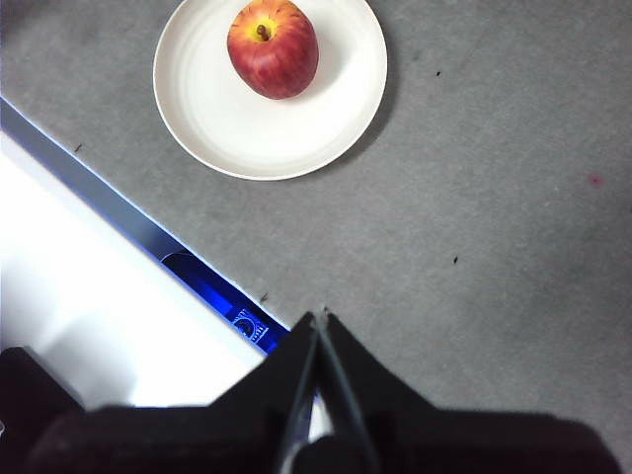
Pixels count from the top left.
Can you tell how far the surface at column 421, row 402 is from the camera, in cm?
8.3
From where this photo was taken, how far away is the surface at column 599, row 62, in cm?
38.6
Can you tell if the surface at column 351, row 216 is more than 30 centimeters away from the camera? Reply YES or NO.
YES
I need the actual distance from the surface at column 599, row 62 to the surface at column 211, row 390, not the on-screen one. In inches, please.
16.9
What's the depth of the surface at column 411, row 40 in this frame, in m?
0.402
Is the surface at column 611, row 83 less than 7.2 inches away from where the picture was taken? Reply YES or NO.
NO
